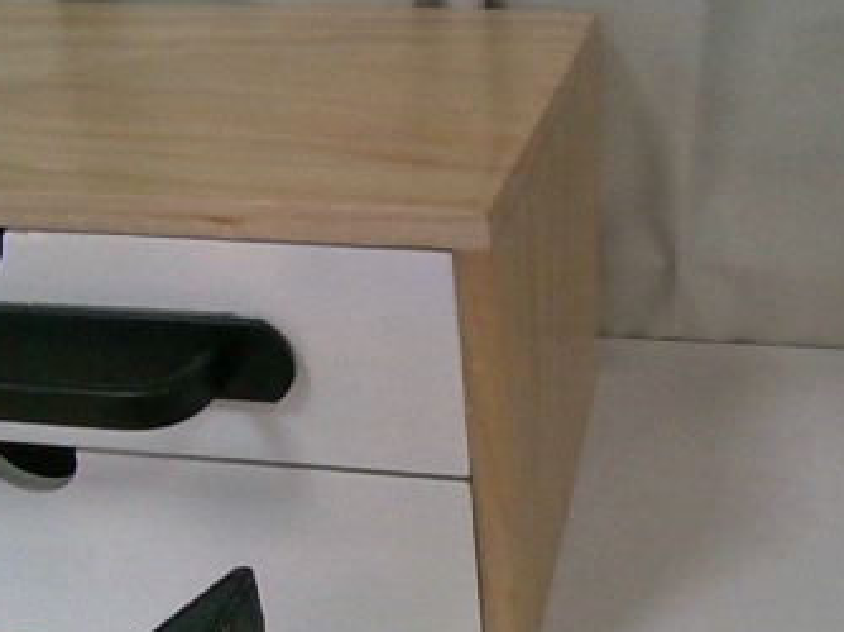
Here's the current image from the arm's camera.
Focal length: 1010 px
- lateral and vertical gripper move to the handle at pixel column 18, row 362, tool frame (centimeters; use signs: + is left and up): [17.6, -7.9]
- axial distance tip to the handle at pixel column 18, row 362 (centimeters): 18.5
